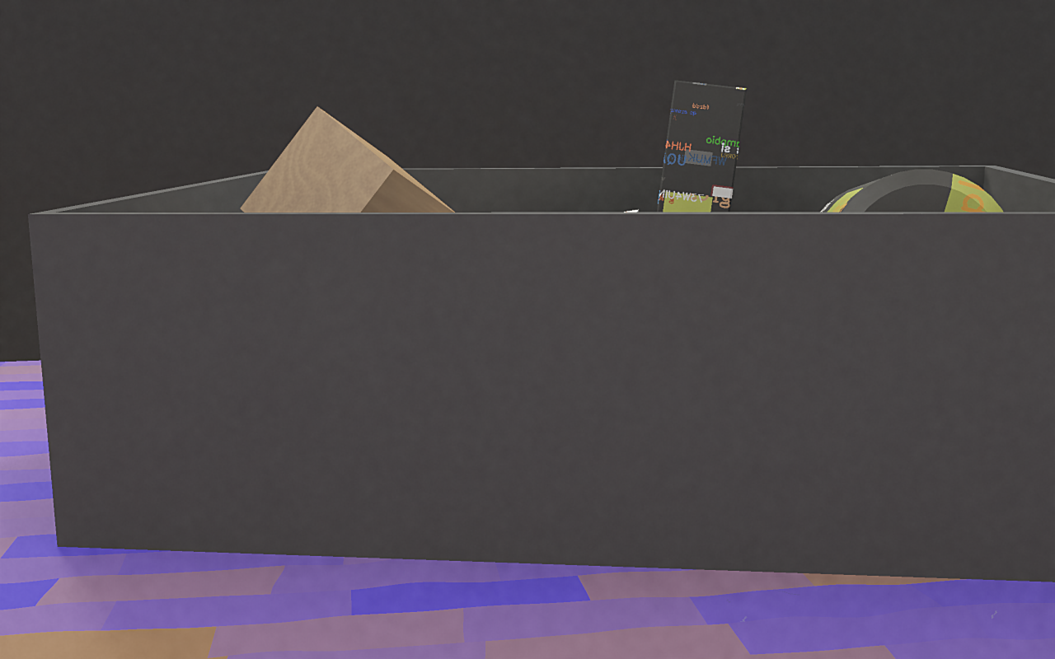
[request] nearer the camera? the surface at (986, 654) or the box at (701, 148)
[reply] Looks like the surface at (986, 654).
[request] What's the distance to the surface at (563, 558) from the camera position?
[reply] Roughly 41.9 centimetres from the viewpoint.
[request] What's the z-distance of the surface at (96, 600) from the camera?
[reply] Somewhere near 39.4 centimetres.
[request] Please determine how far apart the surface at (986, 654) and the box at (701, 148) are.
[reply] Best guess: 25.3 centimetres.
[request] Give an estimate of the distance between the surface at (532, 507) and the surface at (563, 558).
[reply] About 2.0 centimetres.
[request] How far do you reckon the surface at (579, 365) is from the surface at (96, 600)?
[reply] Close to 17.4 centimetres.
[request] What is the distance between the camera and the surface at (579, 365)?
[reply] Looks like 40.6 centimetres.
[request] What's the z-distance of the surface at (141, 557) from the camera?
[reply] Depth: 43.1 centimetres.
